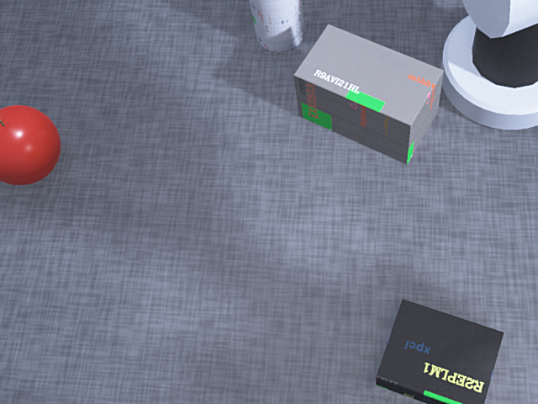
The box near (x=438, y=357) has a depth from the camera of 63.2 cm.
By my estimate, the surface at (x=465, y=112) is 75.5 cm from the camera.
The surface at (x=403, y=198) has a depth from the camera of 73.2 cm.
Seen from the camera, the surface at (x=97, y=93) lies at a depth of 82.8 cm.
The distance from the camera to the surface at (x=18, y=85) is 84.5 cm.
Along the camera's viewing axis, the surface at (x=358, y=174) is 74.8 cm out.
The distance from the camera to the surface at (x=6, y=118) is 73.6 cm.
